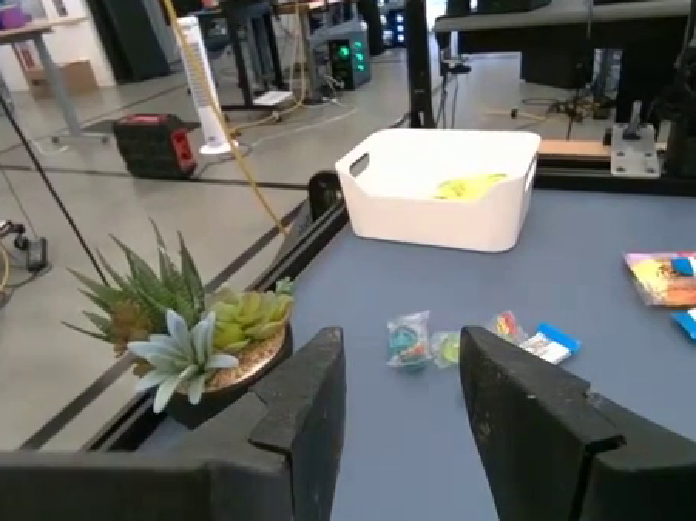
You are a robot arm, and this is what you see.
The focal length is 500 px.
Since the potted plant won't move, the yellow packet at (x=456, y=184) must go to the left in the image to meet it.
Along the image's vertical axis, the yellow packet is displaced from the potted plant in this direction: up.
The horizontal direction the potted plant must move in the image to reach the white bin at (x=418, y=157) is right.
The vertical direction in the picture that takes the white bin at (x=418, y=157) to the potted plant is down.
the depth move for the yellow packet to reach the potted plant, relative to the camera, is closer
